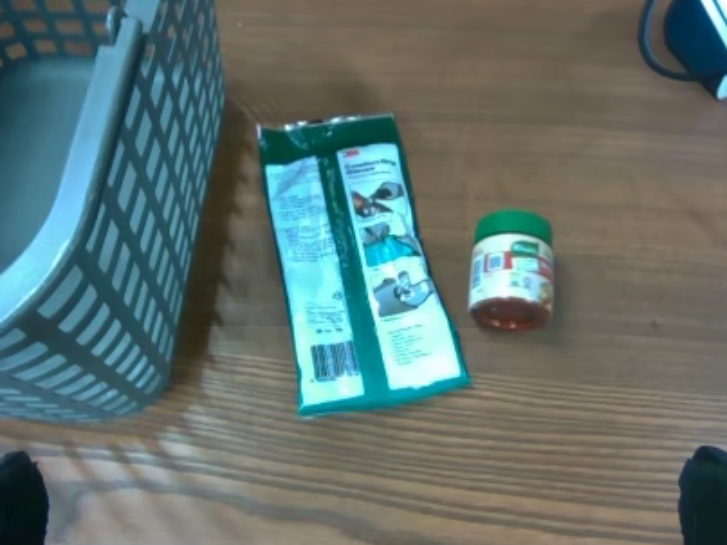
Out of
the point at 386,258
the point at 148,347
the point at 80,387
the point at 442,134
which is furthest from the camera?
the point at 442,134

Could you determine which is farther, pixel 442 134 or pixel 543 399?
pixel 442 134

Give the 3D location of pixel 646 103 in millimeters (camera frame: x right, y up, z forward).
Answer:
(305, 181, 621)

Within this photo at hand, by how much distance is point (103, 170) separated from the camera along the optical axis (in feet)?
0.76

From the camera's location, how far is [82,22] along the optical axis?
1.877 feet

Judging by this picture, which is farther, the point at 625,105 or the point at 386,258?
the point at 625,105

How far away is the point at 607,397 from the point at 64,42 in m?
0.61

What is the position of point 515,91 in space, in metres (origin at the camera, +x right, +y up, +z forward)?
(0.163, 0.195, 0.627)

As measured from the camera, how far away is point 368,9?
0.68m

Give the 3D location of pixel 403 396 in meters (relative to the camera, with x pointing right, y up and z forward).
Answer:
(0.032, -0.097, 0.460)

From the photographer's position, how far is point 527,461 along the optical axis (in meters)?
0.45

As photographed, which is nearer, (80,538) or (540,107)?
(80,538)

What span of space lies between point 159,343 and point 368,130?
0.30 meters

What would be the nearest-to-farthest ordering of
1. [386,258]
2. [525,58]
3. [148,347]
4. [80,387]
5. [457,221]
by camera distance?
[80,387] < [148,347] < [386,258] < [457,221] < [525,58]

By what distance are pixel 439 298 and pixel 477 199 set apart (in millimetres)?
124

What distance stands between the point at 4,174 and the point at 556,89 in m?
0.56

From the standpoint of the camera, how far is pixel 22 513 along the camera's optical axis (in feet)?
0.27

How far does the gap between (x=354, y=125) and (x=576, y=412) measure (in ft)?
1.10

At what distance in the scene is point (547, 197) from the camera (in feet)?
1.85

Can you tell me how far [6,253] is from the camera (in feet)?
1.69

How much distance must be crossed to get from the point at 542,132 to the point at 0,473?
59.8cm

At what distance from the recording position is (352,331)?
48.4 centimetres

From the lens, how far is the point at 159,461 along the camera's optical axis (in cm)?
45.1
